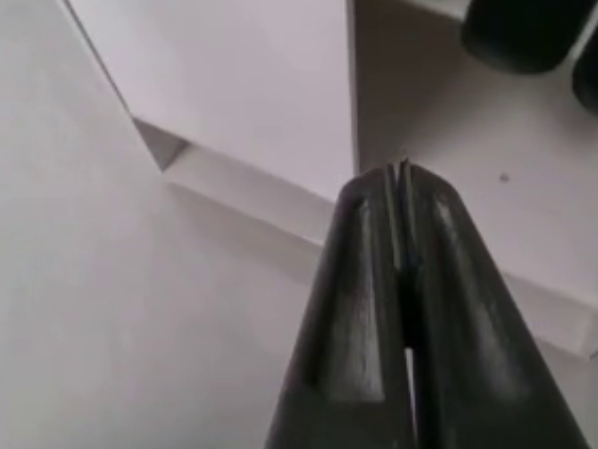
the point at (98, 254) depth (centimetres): 84
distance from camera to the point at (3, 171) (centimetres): 91
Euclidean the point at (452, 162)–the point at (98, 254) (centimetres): 42
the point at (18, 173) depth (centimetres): 90
